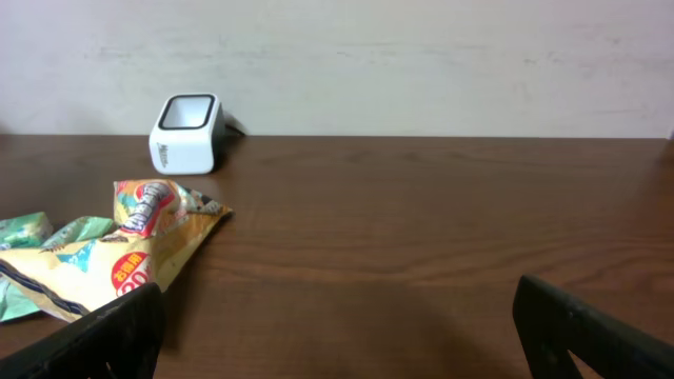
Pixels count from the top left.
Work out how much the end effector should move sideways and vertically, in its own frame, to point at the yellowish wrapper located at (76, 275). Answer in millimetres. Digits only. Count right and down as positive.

(-173, 76)

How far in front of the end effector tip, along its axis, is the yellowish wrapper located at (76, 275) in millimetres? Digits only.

109

